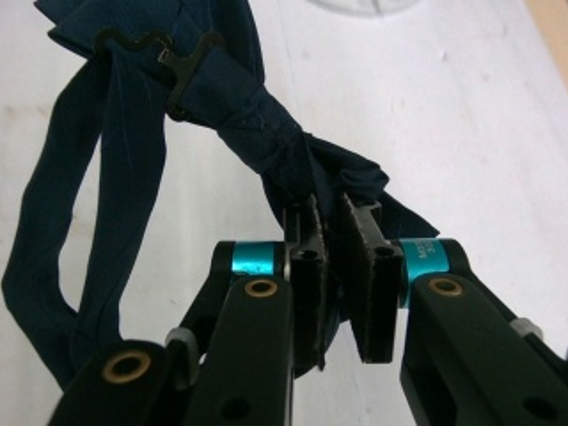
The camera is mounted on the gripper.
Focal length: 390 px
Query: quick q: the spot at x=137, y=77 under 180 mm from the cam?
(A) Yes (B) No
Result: (A) Yes
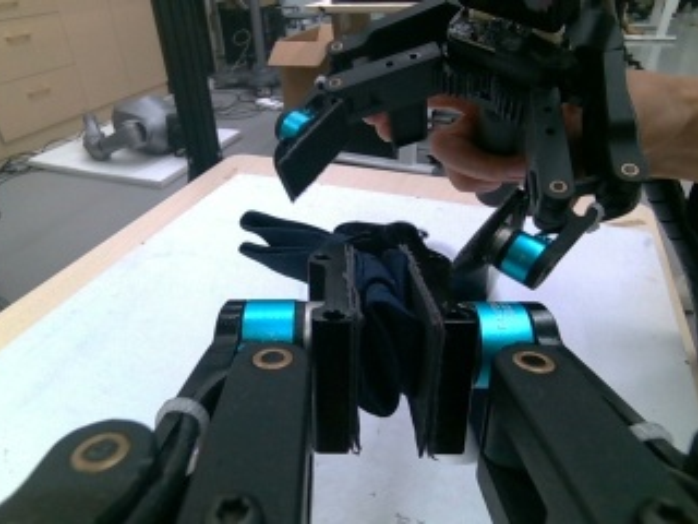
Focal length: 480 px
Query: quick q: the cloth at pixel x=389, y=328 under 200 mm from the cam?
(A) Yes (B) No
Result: (A) Yes
